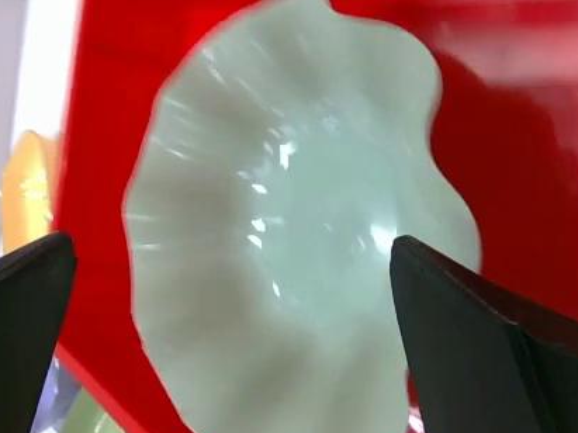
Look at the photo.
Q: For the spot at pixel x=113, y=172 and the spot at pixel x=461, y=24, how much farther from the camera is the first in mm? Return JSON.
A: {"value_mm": 166}
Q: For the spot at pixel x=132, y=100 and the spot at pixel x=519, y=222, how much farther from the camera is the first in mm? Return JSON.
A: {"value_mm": 177}
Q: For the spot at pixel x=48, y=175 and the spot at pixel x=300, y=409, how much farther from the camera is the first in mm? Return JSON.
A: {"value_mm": 273}
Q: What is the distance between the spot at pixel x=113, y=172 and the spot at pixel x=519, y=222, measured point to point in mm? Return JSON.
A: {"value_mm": 299}
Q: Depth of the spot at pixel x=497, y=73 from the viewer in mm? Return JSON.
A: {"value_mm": 245}
